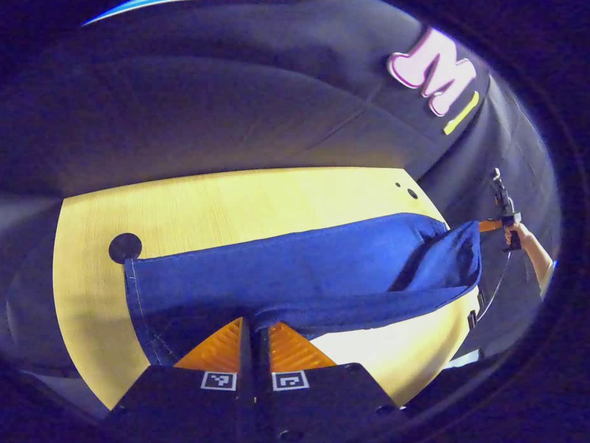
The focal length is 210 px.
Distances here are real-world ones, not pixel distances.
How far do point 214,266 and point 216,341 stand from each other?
0.415 feet

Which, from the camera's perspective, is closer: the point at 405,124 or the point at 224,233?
the point at 224,233

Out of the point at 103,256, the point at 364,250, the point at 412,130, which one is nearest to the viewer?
the point at 103,256

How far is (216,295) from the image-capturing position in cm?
18.8

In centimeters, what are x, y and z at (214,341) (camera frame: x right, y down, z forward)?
(-4.2, 7.7, 9.0)

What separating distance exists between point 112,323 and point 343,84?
0.43 meters

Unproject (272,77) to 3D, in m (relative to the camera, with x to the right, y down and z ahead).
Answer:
(-0.012, -0.173, 0.165)

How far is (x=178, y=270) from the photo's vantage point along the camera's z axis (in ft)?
0.62

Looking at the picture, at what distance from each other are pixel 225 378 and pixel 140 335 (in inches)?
6.26

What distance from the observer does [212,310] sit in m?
0.17

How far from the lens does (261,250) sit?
0.777ft

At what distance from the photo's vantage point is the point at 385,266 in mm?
270

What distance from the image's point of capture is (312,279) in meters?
0.23

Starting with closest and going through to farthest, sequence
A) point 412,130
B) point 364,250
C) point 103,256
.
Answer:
point 103,256 < point 364,250 < point 412,130

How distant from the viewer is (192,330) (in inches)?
6.05

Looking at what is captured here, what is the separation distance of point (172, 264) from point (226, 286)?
68 mm

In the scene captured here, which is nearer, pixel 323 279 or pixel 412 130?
pixel 323 279

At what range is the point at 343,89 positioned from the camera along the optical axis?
0.709 ft

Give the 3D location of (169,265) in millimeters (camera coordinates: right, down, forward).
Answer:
(-136, 56, 189)

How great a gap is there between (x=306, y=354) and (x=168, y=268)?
0.18 meters

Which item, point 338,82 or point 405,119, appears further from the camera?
point 405,119

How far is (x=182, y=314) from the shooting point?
0.16 meters

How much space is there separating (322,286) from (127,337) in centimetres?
23.4
